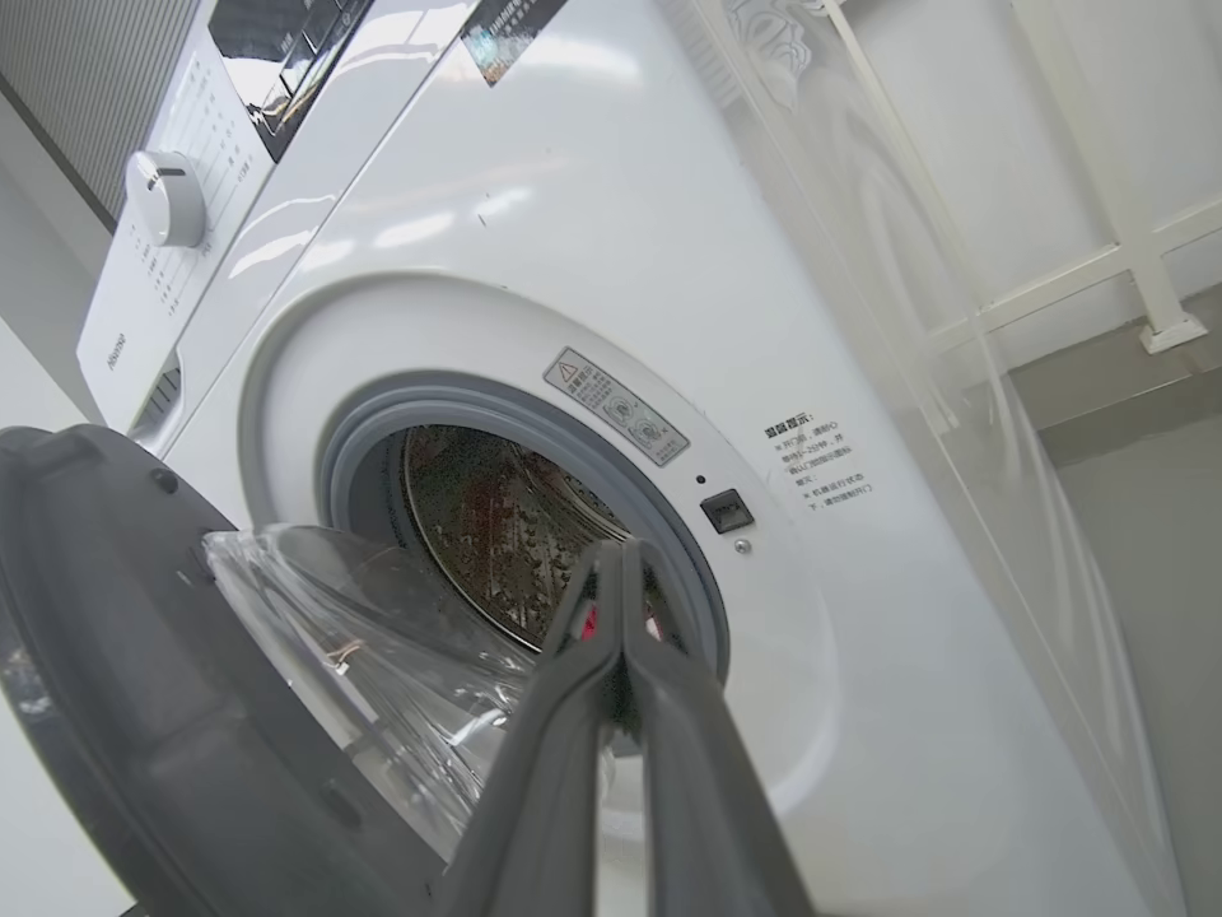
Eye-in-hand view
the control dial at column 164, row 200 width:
46 mm
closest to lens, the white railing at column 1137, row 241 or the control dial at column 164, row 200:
The control dial
